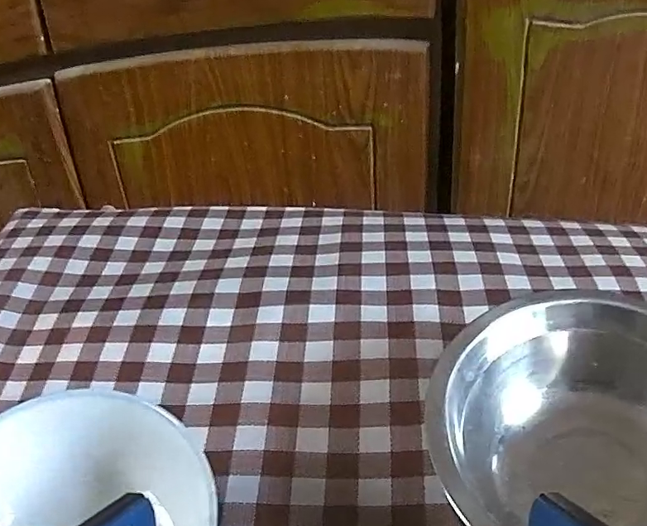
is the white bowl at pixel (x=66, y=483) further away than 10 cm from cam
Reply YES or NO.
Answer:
YES
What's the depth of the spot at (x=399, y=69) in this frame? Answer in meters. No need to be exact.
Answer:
~0.53 m
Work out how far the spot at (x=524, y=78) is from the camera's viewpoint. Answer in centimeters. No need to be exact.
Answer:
~51 cm
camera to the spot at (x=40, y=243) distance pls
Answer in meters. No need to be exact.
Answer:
~0.45 m
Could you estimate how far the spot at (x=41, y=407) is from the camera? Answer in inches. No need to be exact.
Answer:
~9 in
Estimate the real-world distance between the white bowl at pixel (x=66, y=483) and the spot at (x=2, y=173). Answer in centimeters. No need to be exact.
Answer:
~50 cm
